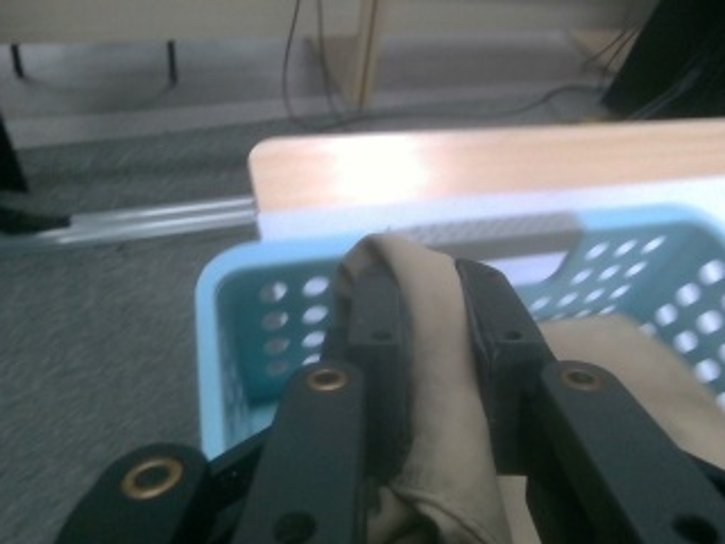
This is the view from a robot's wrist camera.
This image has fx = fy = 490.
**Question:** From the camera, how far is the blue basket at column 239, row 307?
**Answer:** Around 0.17 meters.

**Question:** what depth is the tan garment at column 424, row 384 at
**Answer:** Around 0.08 meters.

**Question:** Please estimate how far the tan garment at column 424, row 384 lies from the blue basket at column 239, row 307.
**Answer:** Around 0.10 meters.

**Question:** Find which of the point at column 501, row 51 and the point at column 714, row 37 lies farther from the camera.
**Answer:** The point at column 501, row 51.

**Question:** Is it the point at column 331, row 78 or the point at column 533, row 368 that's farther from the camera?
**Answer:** The point at column 331, row 78.

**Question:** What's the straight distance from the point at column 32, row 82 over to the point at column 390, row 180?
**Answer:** Around 1.44 meters.

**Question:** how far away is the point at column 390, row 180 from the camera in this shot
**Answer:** Around 0.35 meters.

